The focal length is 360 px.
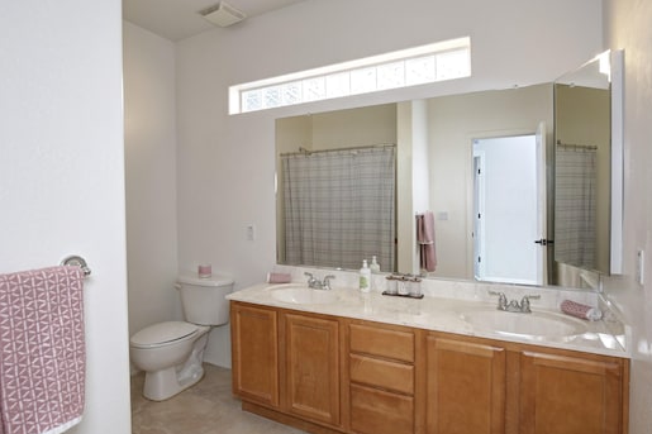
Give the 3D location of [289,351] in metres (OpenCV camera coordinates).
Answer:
(-0.24, 0.83, 2.24)

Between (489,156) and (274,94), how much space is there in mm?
1697

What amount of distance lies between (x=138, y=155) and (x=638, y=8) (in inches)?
124

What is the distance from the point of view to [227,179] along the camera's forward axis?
9.98ft

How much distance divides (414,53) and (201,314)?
2.57 metres

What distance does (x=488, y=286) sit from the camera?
2207mm

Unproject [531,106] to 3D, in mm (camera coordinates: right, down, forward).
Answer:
(1147, -624, 2082)

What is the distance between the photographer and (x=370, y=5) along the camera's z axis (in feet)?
7.98

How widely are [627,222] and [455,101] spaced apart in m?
1.12

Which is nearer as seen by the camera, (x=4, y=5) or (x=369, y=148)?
(x=4, y=5)

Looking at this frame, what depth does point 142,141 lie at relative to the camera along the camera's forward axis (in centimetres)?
296

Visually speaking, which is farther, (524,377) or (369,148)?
(369,148)

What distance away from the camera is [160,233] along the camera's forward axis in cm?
316

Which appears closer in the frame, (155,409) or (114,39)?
(114,39)

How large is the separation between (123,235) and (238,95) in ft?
7.15

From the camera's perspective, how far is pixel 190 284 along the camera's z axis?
9.78 feet

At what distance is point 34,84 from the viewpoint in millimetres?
957

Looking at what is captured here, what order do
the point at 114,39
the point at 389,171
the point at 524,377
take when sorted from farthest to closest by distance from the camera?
1. the point at 389,171
2. the point at 524,377
3. the point at 114,39

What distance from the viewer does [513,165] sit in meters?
2.15

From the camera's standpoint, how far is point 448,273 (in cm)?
231

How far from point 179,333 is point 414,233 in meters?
1.88

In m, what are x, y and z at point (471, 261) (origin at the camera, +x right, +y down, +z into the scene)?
(0.88, 0.27, 2.27)

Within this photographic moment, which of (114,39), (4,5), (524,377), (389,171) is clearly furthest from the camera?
(389,171)
